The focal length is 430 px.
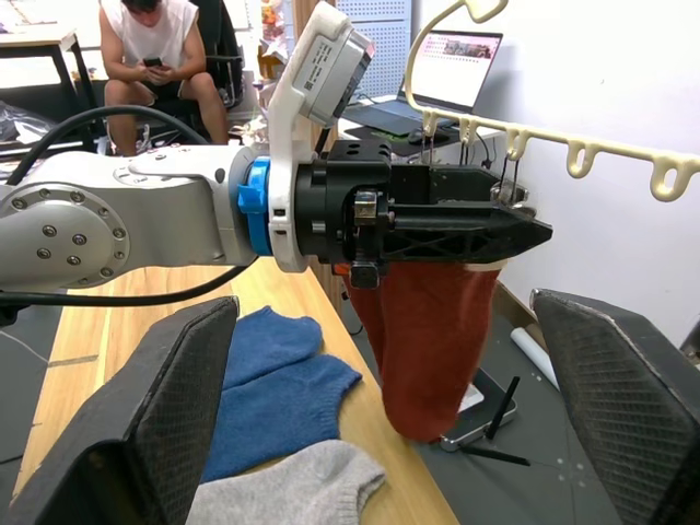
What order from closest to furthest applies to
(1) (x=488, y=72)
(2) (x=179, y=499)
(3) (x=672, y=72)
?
1. (2) (x=179, y=499)
2. (3) (x=672, y=72)
3. (1) (x=488, y=72)

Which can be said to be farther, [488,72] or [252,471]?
[488,72]

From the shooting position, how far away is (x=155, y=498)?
6.3 centimetres

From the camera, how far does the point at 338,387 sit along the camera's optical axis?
15.51 inches

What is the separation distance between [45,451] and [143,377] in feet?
1.243

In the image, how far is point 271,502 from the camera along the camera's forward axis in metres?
0.305

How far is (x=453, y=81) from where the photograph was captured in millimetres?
1239

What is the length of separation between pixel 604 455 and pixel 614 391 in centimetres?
1.3

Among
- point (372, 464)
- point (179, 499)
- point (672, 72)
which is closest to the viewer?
point (179, 499)

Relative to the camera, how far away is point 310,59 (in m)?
0.178

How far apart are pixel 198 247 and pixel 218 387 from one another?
0.445 ft

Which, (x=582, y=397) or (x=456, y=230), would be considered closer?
(x=582, y=397)

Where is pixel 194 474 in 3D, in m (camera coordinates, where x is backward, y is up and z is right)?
(-0.075, -0.038, -0.028)

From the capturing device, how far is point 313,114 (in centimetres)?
18.7

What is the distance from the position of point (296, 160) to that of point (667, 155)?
15.0 cm

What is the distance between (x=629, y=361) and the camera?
71 mm

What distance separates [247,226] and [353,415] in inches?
9.03

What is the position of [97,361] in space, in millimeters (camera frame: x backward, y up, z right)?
(-430, -102, -258)

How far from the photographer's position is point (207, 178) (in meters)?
0.195

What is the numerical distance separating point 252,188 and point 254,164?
0.020 meters

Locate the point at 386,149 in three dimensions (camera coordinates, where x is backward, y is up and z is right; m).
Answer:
(-0.216, 0.056, 0.018)

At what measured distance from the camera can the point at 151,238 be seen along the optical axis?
0.672ft

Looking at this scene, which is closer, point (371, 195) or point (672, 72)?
point (371, 195)
